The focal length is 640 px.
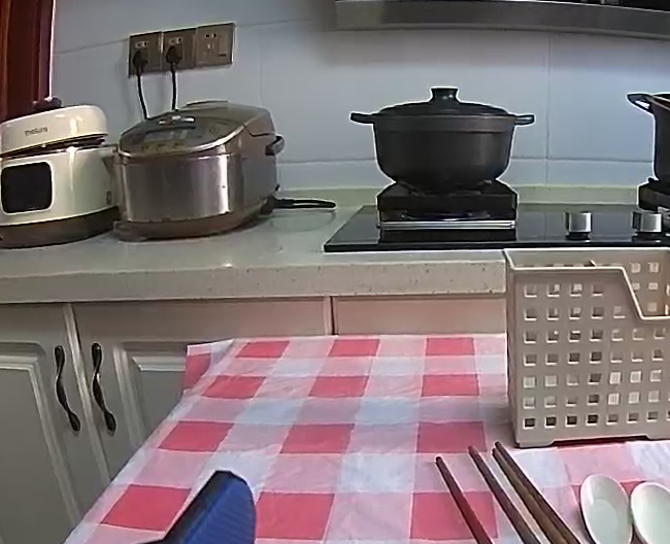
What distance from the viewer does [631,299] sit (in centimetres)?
43.2

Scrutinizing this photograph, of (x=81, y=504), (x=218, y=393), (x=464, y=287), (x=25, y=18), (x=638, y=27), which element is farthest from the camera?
(x=25, y=18)

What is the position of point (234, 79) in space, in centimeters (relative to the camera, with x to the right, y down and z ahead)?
(-23.5, -41.2, 134.3)

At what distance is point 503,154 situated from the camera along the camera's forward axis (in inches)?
38.62

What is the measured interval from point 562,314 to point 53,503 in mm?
899

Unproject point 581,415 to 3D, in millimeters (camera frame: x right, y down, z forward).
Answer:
(190, 113, 460)

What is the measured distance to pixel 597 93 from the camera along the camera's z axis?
1.22 metres

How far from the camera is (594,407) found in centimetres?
45.7

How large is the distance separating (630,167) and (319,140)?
0.67 meters

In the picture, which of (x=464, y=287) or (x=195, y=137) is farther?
(x=195, y=137)

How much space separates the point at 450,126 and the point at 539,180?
44.4cm

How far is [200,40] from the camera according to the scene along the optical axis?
1.33 m

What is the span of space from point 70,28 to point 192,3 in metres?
0.33

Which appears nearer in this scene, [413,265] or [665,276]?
[665,276]

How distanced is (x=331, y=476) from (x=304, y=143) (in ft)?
3.23

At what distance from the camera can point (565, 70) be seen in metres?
1.23

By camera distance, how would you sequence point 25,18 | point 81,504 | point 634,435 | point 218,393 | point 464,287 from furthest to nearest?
point 25,18, point 81,504, point 464,287, point 218,393, point 634,435

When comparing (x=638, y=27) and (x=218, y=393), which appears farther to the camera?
(x=638, y=27)

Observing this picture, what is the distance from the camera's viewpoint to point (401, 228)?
3.145ft

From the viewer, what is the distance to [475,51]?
1.25m

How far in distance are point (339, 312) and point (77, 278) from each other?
1.221ft

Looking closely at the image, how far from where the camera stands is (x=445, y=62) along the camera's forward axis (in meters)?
1.26

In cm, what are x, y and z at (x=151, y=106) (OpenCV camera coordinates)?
(-43.6, -36.9, 138.5)
